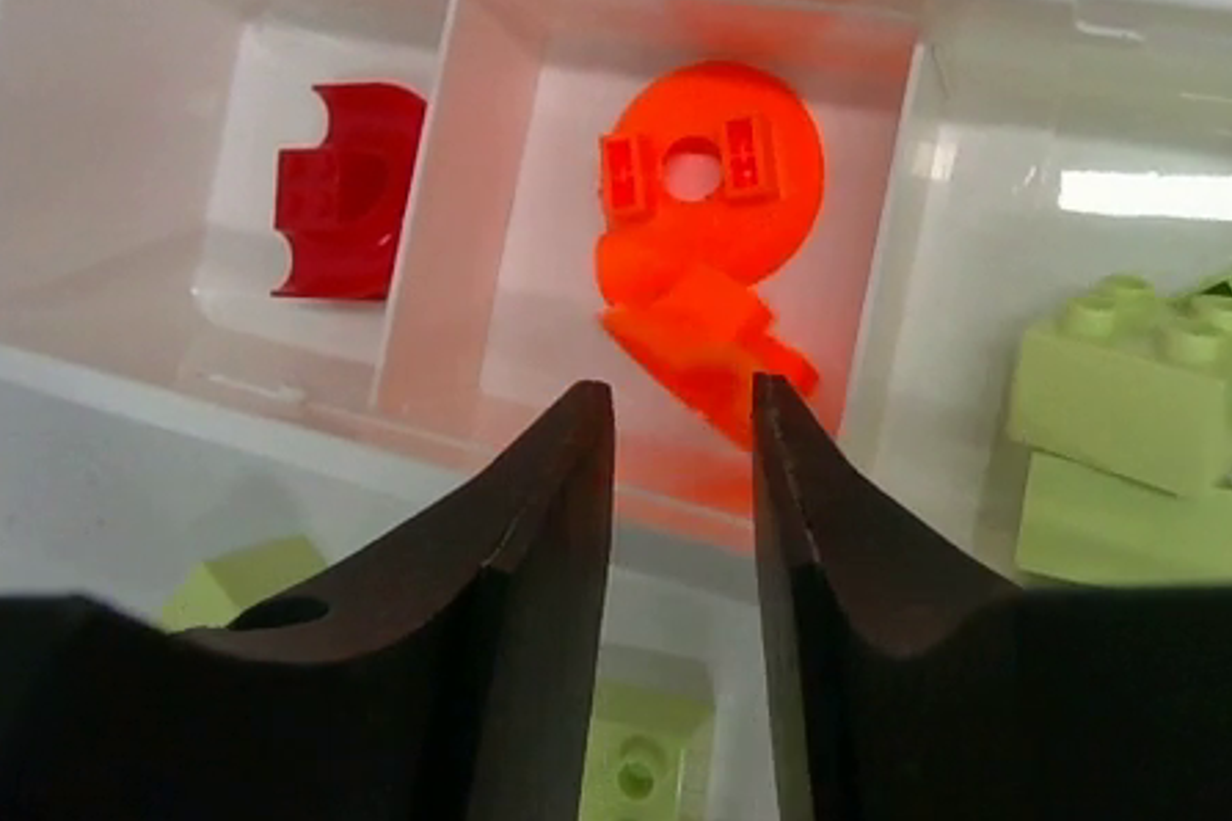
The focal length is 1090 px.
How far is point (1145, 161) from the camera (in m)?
0.20
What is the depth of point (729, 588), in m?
0.22
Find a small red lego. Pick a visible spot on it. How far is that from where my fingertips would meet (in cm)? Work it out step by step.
Where the fingertips would meet: at (681, 402), depth ~ 14.9 cm
Small red lego: at (343, 185), depth ~ 22.5 cm
Ahead = object depth - fingertip depth = 22.5 - 14.9 = 7.6 cm
Right of the fingertips ~ -7.3 cm
Down from the fingertips ~ -3.5 cm
Distance = sqrt(ahead**2 + right**2 + down**2) = sqrt(7.6**2 + (-7.3)**2 + (-3.5)**2) = 11.1 cm
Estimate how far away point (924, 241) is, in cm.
21.1
